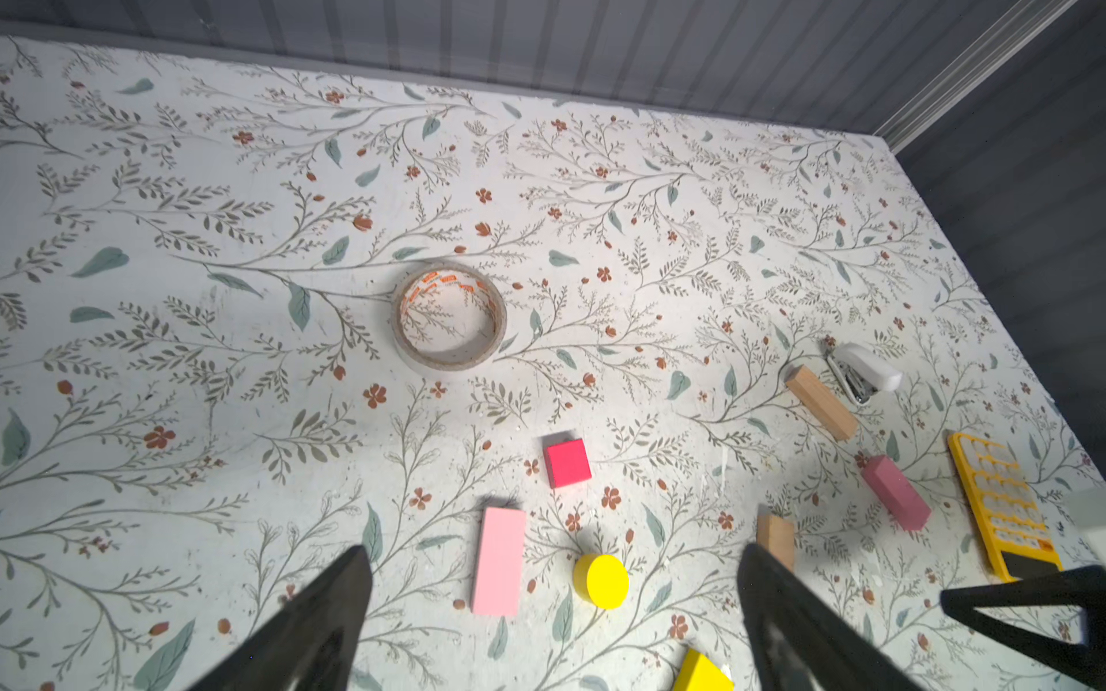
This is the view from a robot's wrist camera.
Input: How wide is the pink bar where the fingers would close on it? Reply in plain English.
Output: The width of the pink bar is 0.030 m.
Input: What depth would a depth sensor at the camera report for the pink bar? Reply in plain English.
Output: The range from the camera to the pink bar is 0.261 m.
